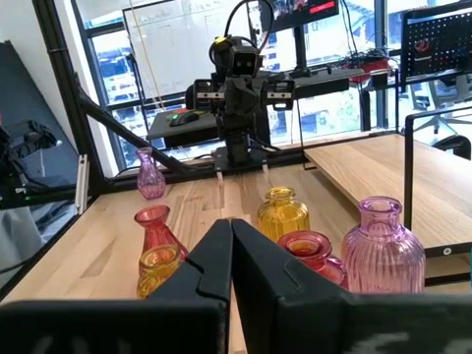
In a camera frame with z pointing forward, is the z-offset from the tall pink vase at <383, 257> to the small yellow vase at <283, 212> positive or negative? Return JSON.
=> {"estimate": "positive"}
If the red vase at <307, 245> were picked up and set down right beside the small yellow vase at <283, 212>, would it have moved mostly toward the camera or away from the camera? Return JSON.
=> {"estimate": "away from the camera"}
Would sliding the tall pink vase at <383, 257> a little rightward in the image bring it nearer to the small yellow vase at <283, 212>? Return JSON.
=> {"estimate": "no"}
Suppose something hits the tall pink vase at <383, 257> on the side opposite the small yellow vase at <283, 212>. Does the tall pink vase at <383, 257> move left or right in the image? Return JSON.
=> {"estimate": "left"}
